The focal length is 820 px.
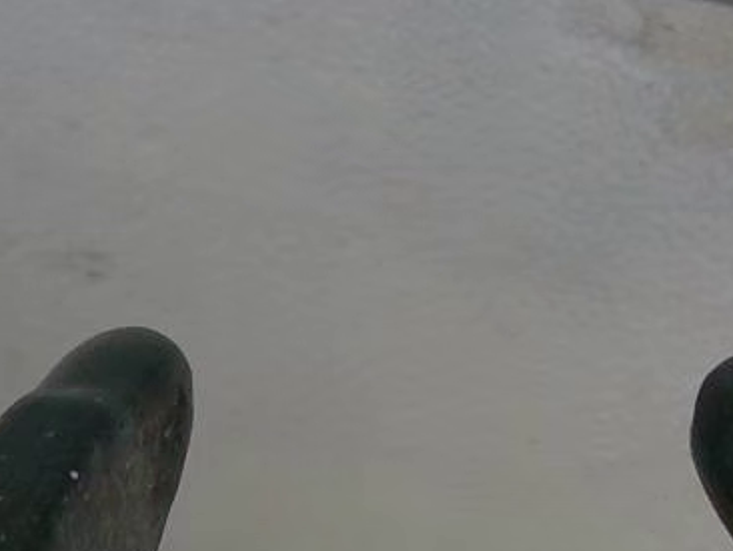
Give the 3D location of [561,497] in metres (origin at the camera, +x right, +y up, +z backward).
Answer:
(0.088, -0.100, -0.357)

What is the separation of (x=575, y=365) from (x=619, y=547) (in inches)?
3.92

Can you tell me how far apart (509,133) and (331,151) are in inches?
2.65

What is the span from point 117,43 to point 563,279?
19.3cm

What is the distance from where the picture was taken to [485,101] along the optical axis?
29.0 cm

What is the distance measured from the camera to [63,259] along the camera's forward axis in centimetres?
35.9

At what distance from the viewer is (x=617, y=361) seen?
1.059 ft

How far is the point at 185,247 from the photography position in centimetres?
34.3

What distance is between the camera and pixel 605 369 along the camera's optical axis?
0.33m

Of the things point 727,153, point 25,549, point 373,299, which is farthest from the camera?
point 373,299

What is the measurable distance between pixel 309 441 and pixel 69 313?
124mm

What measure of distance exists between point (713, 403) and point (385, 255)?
23.1 centimetres

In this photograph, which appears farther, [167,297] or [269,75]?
[167,297]

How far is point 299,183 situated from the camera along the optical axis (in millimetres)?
319

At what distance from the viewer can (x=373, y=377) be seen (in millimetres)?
350

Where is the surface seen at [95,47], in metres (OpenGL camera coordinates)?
(-0.103, 0.087, -0.314)

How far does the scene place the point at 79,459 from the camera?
0.07 m

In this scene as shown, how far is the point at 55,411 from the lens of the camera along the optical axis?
75 mm

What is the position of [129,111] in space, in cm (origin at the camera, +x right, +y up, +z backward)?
(-9.2, 6.4, -32.2)

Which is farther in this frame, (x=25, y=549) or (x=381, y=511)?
(x=381, y=511)

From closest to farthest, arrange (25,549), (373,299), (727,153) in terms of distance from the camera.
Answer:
(25,549)
(727,153)
(373,299)

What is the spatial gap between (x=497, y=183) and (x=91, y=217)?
0.17 m

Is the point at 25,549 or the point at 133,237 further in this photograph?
the point at 133,237
